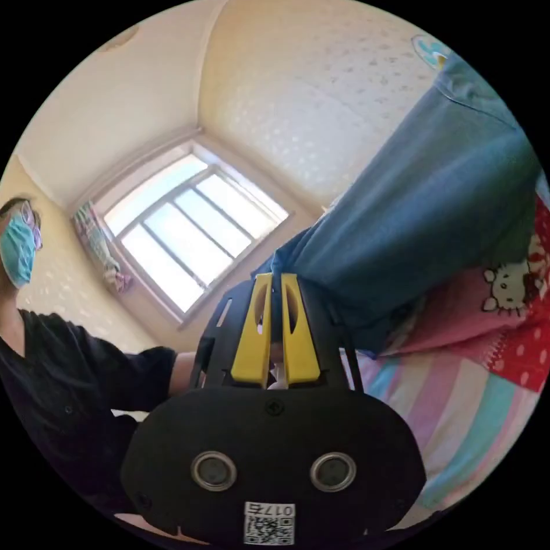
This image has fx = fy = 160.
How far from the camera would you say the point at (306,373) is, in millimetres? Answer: 59
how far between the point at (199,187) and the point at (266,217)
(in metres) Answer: 1.095
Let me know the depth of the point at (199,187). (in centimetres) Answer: 204.1
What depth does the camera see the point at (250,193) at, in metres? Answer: 2.185
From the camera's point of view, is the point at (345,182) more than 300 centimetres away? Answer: nope
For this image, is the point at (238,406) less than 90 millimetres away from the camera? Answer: yep
